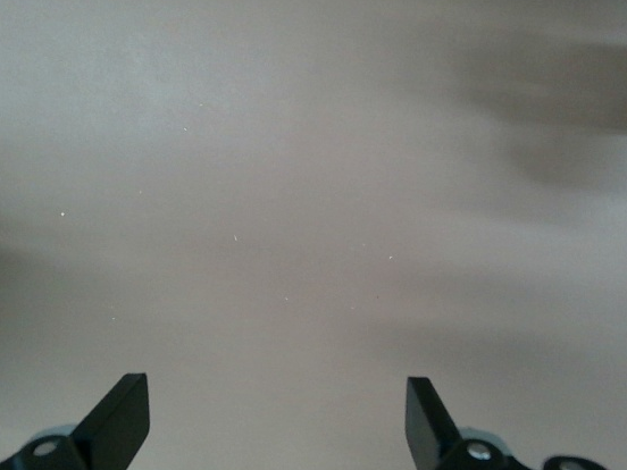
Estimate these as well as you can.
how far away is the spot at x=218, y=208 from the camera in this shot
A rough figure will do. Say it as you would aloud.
Fifty-three centimetres.
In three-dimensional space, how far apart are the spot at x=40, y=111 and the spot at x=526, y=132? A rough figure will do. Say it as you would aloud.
Fifty-eight centimetres.
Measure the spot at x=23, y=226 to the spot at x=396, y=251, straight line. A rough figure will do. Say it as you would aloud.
Forty-seven centimetres.
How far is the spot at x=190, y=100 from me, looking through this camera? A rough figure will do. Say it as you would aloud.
Fifty-one centimetres.
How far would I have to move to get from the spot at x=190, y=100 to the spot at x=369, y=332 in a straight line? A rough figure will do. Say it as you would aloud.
Thirty-six centimetres.
